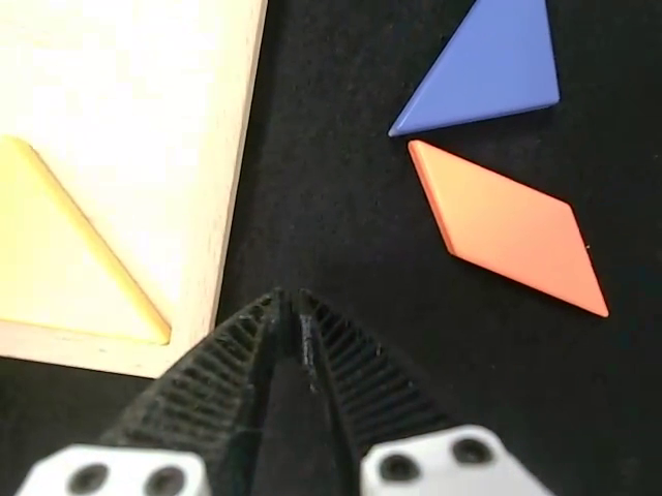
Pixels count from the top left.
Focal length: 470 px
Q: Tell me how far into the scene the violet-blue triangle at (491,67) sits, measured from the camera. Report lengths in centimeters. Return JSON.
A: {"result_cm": 13.2}
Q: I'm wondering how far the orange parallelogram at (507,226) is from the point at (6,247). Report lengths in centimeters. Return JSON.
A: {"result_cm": 14.4}
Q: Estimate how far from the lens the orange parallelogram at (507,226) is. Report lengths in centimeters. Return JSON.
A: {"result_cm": 13.6}
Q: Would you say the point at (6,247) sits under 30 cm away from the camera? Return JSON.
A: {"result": true}
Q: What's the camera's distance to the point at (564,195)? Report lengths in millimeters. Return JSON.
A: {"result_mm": 144}
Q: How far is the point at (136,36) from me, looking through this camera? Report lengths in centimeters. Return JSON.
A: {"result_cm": 13.5}
